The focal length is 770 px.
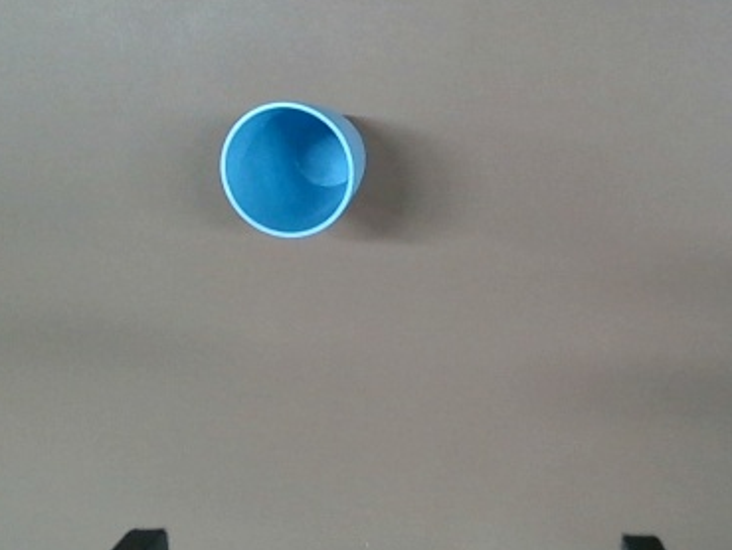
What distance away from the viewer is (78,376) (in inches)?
24.92

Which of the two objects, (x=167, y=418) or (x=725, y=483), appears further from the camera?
(x=167, y=418)

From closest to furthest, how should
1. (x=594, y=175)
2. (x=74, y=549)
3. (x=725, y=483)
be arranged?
(x=594, y=175) → (x=725, y=483) → (x=74, y=549)

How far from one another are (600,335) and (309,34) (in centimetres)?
29.7

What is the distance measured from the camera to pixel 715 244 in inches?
20.38

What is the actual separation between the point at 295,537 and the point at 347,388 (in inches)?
5.63

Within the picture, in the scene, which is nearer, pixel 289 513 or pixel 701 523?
pixel 701 523

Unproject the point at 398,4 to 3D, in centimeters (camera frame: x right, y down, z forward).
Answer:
(2.2, -18.1, 51.3)

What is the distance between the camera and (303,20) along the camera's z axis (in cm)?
52.8

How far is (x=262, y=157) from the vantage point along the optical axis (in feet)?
1.682

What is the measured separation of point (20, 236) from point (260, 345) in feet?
0.649

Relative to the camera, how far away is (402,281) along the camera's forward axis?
0.565 meters

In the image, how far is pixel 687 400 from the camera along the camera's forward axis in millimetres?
551

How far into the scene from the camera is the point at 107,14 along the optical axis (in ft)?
1.806

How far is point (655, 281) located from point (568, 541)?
0.736 feet

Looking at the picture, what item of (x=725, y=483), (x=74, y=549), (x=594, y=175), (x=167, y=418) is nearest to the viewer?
(x=594, y=175)

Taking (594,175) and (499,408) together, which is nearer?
(594,175)

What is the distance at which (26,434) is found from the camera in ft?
2.153

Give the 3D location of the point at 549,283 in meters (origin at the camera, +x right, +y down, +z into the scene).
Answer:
(0.133, 0.007, 0.546)

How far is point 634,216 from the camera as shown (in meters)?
0.522

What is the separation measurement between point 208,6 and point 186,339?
24.5 centimetres

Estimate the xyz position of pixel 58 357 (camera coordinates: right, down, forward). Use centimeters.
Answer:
(-24.0, 6.5, 63.1)

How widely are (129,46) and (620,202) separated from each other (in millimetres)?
360
